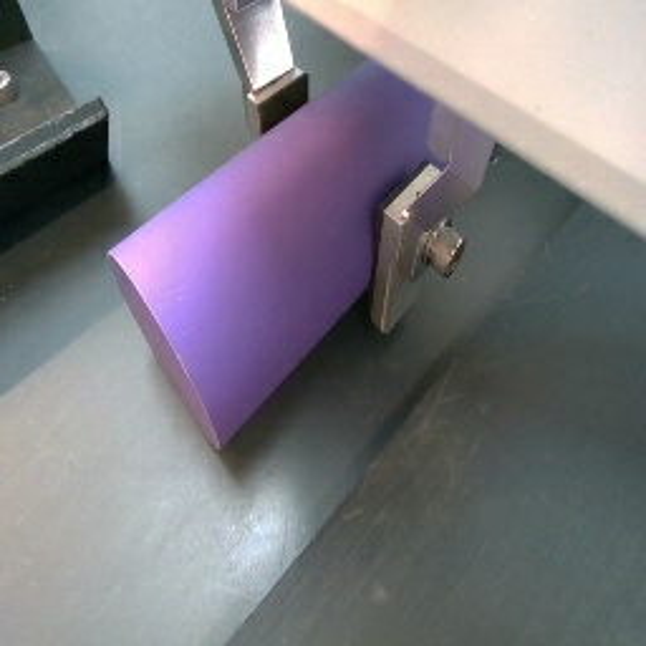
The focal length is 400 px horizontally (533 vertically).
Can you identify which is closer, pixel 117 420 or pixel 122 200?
pixel 117 420

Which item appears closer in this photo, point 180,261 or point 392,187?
point 180,261

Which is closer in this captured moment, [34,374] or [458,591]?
[458,591]

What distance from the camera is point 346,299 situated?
0.136 metres

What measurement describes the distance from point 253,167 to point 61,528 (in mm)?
97

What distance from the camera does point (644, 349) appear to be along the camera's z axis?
0.321ft

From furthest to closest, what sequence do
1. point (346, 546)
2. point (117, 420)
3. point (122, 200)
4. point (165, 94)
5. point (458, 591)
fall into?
1. point (165, 94)
2. point (122, 200)
3. point (117, 420)
4. point (346, 546)
5. point (458, 591)

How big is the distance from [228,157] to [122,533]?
12.0 cm

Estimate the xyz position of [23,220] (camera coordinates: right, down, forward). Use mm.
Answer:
(-116, -30, 155)

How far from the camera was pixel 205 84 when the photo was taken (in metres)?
0.194

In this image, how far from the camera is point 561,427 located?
93 mm

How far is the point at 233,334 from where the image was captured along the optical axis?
4.30 inches

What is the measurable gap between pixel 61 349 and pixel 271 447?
0.077 metres

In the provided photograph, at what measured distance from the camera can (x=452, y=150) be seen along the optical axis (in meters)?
0.112

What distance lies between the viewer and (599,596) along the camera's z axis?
0.067 meters

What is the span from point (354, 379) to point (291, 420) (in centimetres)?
2.4

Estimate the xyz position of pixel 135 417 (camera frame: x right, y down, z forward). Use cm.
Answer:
(-5.8, 2.3, 12.7)

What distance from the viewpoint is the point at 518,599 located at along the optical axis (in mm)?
72

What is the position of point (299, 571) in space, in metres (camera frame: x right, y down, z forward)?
(-0.004, 0.048, 0.100)

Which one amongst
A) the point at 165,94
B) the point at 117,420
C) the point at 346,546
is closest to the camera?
the point at 346,546

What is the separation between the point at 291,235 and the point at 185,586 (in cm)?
8.0

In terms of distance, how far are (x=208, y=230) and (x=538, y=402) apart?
9.6cm

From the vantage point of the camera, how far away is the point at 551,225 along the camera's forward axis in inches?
6.70
